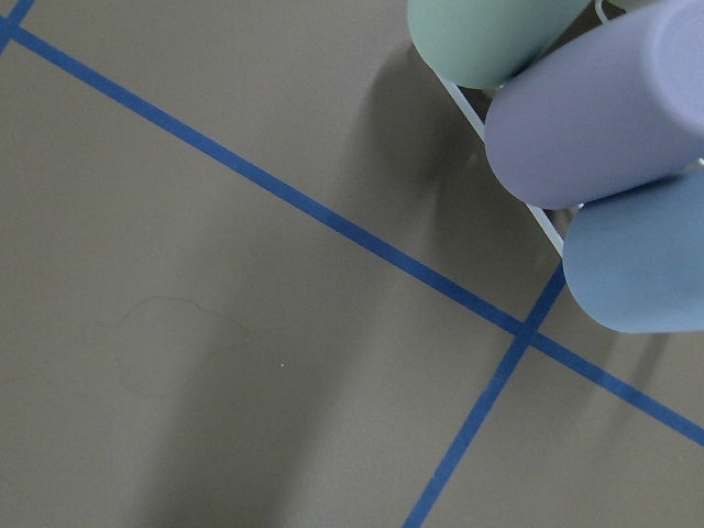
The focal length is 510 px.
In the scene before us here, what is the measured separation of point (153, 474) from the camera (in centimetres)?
32.3

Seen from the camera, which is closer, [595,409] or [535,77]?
[535,77]

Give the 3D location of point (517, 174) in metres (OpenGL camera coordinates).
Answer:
(0.081, 0.043, -0.250)

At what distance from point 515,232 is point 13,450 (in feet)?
1.151

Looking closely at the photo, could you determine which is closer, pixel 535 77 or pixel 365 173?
pixel 535 77

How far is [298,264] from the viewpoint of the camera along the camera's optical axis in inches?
12.89

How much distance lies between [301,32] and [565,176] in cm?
20.1

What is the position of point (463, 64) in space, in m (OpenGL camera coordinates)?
(0.057, 0.101, -0.259)

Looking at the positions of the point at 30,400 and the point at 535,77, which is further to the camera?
the point at 30,400

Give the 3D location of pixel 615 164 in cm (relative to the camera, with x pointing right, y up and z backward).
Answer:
(10.7, 4.0, -20.7)

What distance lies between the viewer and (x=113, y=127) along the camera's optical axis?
332mm

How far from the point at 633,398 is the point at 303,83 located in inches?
11.54

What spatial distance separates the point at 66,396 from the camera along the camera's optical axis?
1.066 feet

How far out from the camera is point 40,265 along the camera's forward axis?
1.078 ft

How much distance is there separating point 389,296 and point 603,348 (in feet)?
0.458

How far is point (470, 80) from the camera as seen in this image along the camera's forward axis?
27.1 cm

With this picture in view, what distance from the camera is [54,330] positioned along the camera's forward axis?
327 mm

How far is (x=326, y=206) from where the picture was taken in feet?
1.078

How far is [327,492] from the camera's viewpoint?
12.64 inches

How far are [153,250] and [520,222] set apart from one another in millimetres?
238

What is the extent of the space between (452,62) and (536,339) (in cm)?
17.7
